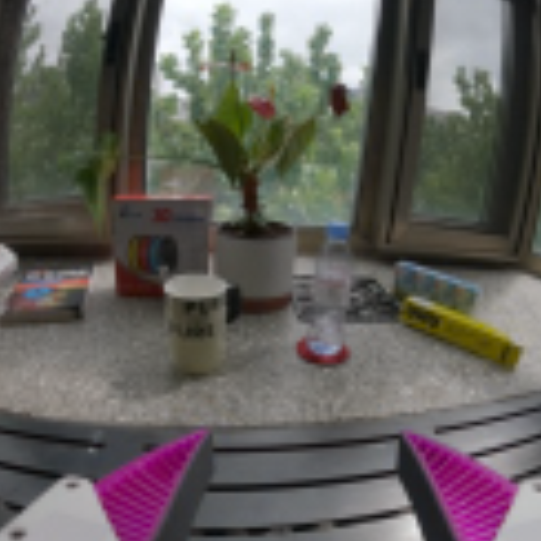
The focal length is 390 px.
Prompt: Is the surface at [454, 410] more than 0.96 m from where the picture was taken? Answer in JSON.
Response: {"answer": false}

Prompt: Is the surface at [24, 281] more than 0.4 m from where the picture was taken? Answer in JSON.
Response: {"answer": true}

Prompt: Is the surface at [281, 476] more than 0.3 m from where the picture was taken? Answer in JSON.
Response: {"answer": true}

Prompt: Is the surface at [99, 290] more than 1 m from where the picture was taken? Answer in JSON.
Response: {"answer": false}

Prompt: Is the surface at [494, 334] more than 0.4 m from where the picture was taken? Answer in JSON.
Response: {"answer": true}

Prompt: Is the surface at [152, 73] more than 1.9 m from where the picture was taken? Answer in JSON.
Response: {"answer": false}

